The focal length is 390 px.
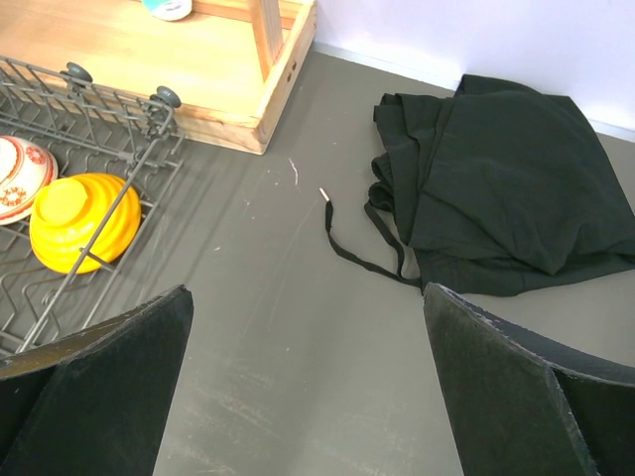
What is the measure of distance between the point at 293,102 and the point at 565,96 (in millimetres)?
356

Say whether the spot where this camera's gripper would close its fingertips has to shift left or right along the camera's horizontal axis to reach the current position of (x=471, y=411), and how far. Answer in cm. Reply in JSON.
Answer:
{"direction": "right", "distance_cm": 4.6}

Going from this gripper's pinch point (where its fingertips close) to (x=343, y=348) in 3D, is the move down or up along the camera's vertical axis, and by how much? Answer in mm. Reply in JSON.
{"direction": "down", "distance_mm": 89}

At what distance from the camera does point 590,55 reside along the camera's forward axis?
0.46 m

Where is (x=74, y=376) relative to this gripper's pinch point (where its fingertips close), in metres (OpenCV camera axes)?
(-0.044, 0.007, -0.073)

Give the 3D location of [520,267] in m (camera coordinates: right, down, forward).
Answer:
(0.205, 0.026, 0.391)

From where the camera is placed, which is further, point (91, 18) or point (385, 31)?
point (91, 18)

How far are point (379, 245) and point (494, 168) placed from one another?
14.6cm

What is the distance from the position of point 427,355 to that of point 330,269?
133 millimetres

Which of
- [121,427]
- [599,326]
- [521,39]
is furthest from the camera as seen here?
[521,39]

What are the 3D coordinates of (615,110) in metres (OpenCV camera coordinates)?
(0.388, -0.170, 0.499)

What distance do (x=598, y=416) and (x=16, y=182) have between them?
0.54 meters

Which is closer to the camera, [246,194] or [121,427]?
[121,427]

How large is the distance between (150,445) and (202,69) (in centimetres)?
54.0

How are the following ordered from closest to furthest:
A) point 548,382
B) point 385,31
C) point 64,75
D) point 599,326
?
point 548,382 < point 599,326 < point 64,75 < point 385,31

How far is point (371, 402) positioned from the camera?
375 millimetres

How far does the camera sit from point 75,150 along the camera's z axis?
19.61 inches

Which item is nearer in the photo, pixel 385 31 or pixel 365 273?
pixel 365 273

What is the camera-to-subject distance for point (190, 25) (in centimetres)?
58.1

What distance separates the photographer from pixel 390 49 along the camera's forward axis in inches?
21.79

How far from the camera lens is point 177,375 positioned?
0.13 metres

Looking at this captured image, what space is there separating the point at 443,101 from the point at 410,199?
16.4cm

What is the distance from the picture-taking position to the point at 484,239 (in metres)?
0.39

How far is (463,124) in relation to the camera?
445mm

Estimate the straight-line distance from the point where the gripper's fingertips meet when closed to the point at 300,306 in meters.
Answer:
0.27

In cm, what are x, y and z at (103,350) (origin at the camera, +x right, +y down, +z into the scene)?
(-4.8, 2.4, 8.6)

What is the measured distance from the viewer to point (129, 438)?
0.10 m
